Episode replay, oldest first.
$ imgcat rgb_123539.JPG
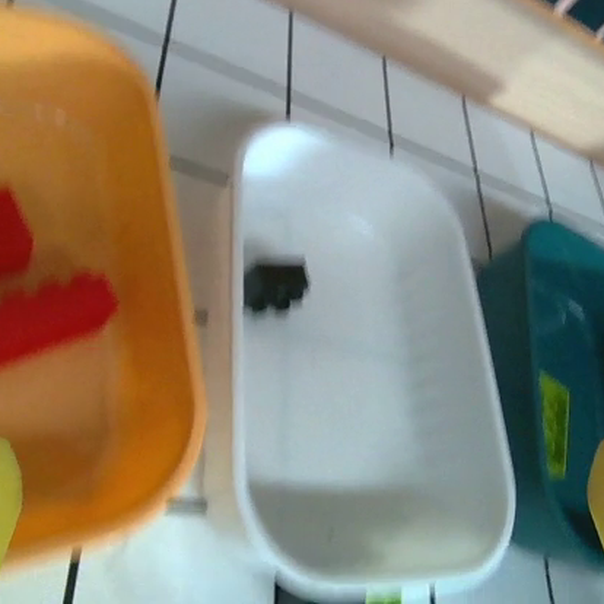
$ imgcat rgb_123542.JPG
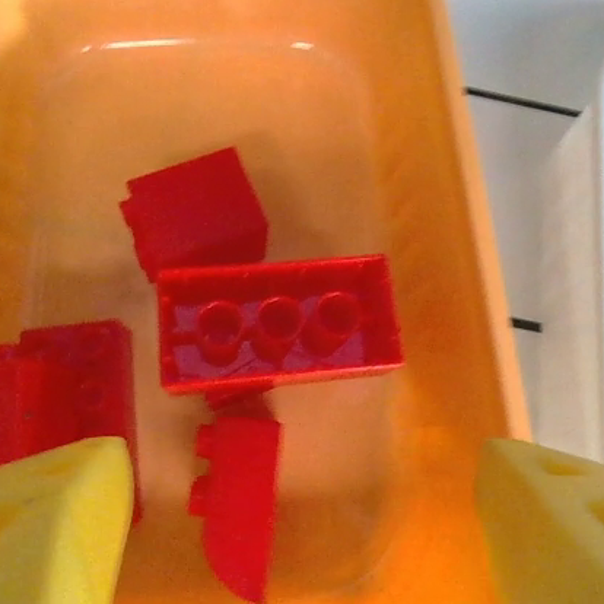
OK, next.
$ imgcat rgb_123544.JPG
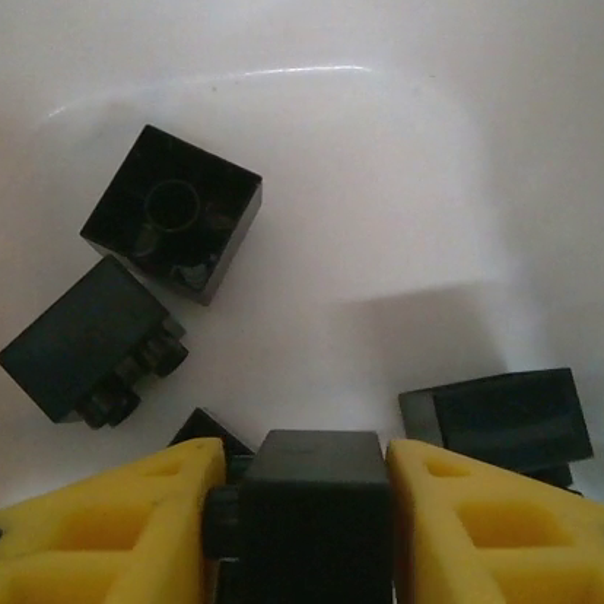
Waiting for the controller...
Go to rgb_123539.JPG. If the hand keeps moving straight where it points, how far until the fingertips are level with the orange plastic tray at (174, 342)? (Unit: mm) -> About 141 mm.
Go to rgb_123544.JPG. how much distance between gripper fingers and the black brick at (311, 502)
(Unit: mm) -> About 23 mm.
